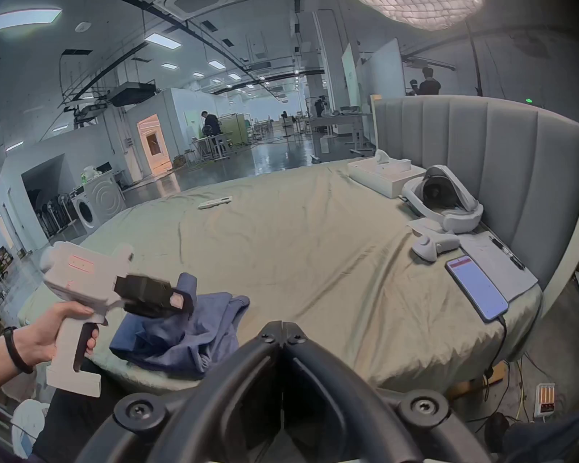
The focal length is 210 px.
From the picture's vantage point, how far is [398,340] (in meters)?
0.25

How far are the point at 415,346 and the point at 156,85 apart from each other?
351.26 inches

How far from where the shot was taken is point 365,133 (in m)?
4.30

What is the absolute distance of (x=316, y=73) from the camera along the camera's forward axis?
17.912 ft

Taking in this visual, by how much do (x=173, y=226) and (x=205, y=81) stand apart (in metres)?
7.68

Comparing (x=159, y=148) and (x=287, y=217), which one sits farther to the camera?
(x=159, y=148)

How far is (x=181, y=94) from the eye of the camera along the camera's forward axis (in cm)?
557.7

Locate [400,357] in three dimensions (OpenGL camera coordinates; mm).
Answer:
(160, -177, -230)

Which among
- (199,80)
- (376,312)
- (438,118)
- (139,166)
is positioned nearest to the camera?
(376,312)

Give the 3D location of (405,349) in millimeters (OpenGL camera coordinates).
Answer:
(172, -170, -238)

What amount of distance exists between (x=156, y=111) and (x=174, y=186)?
13.762 ft

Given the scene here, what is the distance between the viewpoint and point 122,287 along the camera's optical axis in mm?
195

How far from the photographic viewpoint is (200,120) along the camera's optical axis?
6298mm

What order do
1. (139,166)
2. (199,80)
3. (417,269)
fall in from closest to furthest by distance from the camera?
(417,269), (199,80), (139,166)

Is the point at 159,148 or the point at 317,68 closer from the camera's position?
the point at 317,68

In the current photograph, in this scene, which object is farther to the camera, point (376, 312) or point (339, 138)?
point (339, 138)

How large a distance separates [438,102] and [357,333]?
74.5cm

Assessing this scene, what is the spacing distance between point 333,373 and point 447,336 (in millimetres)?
308

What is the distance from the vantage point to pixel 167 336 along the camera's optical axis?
240mm

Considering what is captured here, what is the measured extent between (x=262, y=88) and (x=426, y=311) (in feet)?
25.04

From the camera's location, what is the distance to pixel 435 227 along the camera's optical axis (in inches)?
18.33

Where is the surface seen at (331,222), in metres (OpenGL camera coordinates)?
(0.118, 0.025, -0.576)

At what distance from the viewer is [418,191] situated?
51.6 cm
